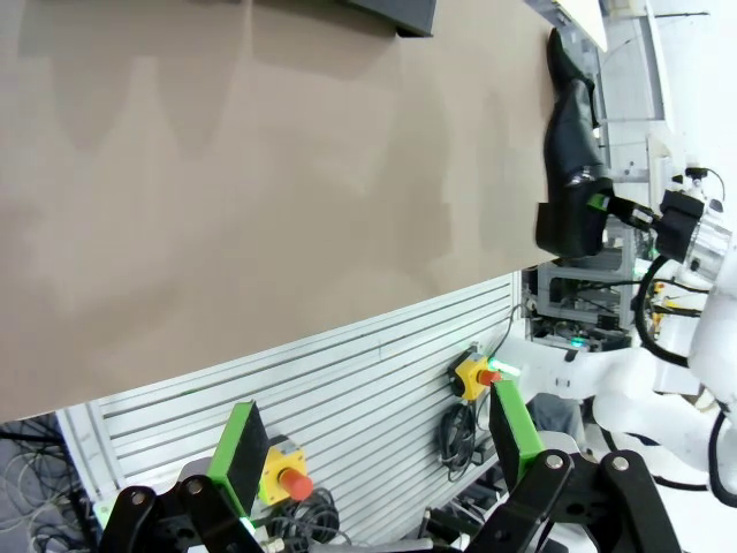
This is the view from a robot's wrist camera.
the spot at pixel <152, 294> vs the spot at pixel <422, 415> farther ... The spot at pixel <422, 415>
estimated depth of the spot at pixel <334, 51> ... 43.4 cm
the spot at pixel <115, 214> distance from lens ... 30.6 cm
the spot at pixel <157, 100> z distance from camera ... 31.4 cm
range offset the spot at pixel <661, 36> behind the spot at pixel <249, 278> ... 249.2 cm
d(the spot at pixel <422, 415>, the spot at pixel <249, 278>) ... 58.2 cm
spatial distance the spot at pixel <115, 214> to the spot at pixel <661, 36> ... 470.5 cm
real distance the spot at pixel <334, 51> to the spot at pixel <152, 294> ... 33.3 cm
